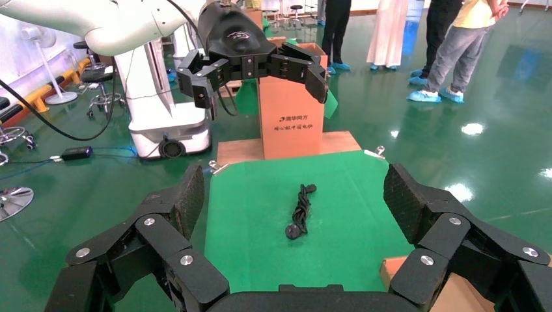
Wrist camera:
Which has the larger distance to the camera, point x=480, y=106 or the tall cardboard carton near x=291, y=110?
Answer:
point x=480, y=106
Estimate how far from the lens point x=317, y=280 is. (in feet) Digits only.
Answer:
2
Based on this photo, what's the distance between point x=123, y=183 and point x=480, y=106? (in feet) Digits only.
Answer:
11
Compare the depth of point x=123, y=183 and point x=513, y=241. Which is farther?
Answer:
point x=123, y=183
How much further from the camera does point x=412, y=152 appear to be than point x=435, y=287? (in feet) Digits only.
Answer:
7
